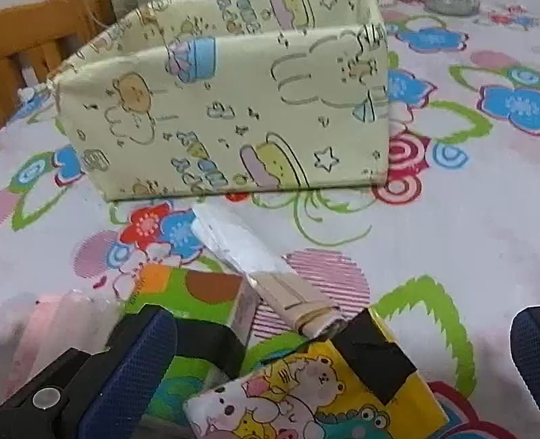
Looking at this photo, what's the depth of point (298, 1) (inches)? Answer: around 11.6 inches
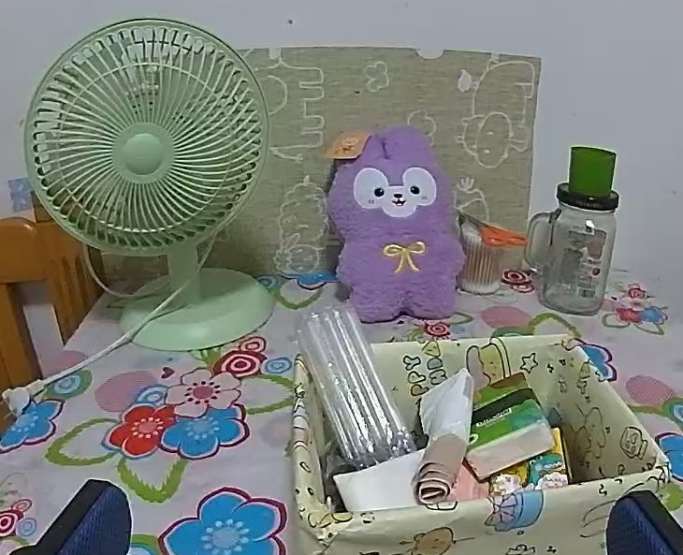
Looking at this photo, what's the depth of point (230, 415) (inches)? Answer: around 18.4 inches
